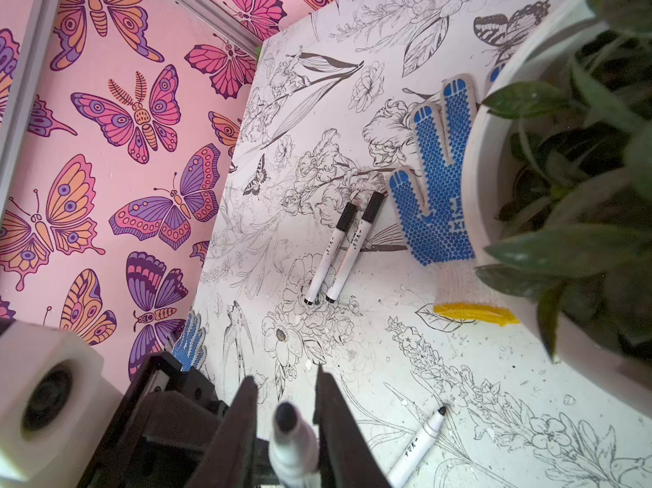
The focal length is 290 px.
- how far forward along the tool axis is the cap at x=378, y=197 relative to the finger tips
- 0.246 m.
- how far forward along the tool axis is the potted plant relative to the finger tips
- 0.045 m.
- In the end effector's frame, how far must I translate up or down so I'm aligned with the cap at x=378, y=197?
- Down: 0.031 m.
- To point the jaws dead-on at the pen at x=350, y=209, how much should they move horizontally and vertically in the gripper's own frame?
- Right: 0.086 m, then down: 0.054 m.
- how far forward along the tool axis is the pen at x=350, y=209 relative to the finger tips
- 0.268 m.
